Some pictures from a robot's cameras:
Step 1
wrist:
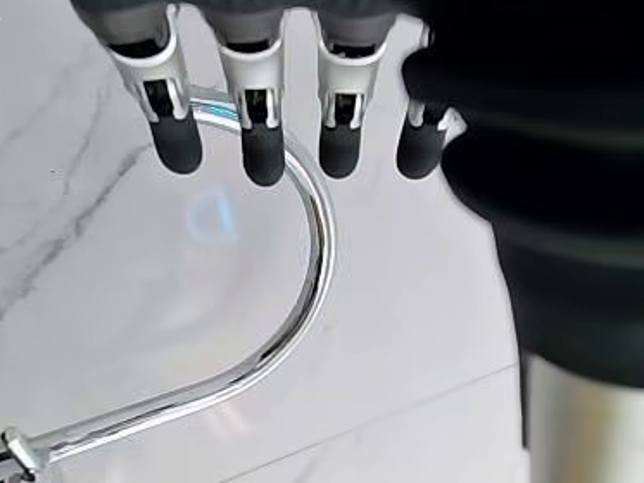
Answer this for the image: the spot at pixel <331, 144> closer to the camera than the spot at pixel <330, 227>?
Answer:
Yes
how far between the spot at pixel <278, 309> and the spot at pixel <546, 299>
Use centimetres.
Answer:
Measured in 3D, the distance from the spot at pixel <278, 309> to the spot at pixel <546, 299> is 44.7 cm.
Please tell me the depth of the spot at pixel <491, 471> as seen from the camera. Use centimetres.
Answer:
The distance from the camera to the spot at pixel <491, 471> is 63.9 cm.
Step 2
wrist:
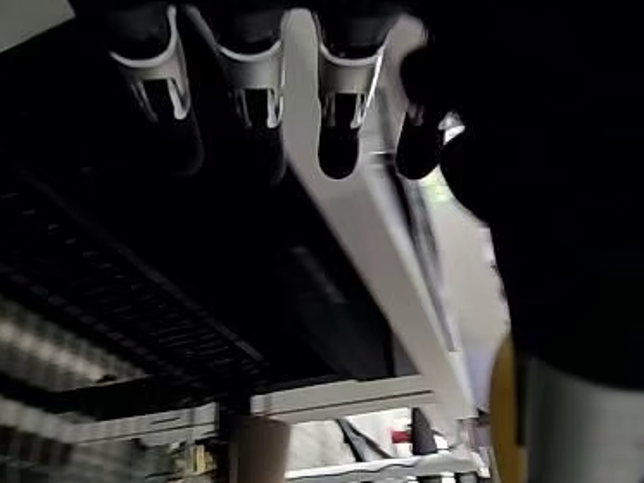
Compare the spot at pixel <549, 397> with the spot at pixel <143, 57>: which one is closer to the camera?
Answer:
Comparing the spot at pixel <549, 397> with the spot at pixel <143, 57>, the nearer to the camera is the spot at pixel <549, 397>.
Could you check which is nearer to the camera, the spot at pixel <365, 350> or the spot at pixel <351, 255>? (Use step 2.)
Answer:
Between the spot at pixel <365, 350> and the spot at pixel <351, 255>, the one more in the foreground is the spot at pixel <351, 255>.
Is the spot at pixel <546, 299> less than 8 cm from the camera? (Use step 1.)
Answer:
Yes
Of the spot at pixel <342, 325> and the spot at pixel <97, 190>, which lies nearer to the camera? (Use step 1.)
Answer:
Weighing the spot at pixel <342, 325> against the spot at pixel <97, 190> for camera distance, the nearer is the spot at pixel <97, 190>.
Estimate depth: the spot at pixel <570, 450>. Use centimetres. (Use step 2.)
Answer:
The range from the camera to the spot at pixel <570, 450> is 7.0 cm.
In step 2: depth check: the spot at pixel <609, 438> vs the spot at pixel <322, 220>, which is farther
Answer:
Given the spot at pixel <609, 438> and the spot at pixel <322, 220>, the farther one from the lens is the spot at pixel <322, 220>.
